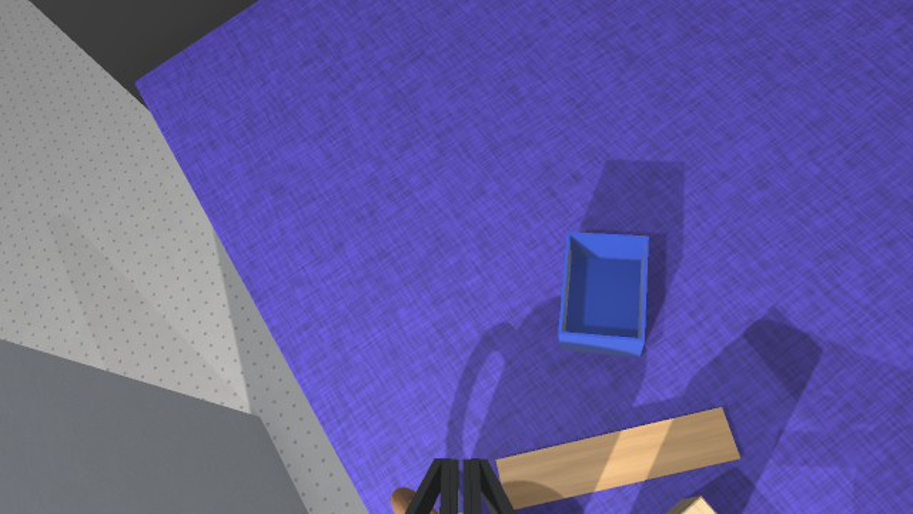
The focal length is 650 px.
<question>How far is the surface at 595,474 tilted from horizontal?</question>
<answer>0°</answer>
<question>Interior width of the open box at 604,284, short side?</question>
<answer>49 mm</answer>
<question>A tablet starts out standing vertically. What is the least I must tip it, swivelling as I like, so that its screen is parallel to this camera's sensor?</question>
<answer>66°</answer>
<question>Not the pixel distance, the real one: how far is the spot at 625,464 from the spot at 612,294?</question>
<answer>115 mm</answer>
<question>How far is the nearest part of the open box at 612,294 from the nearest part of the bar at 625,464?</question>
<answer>45 mm</answer>
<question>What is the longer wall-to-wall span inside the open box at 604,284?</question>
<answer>67 mm</answer>
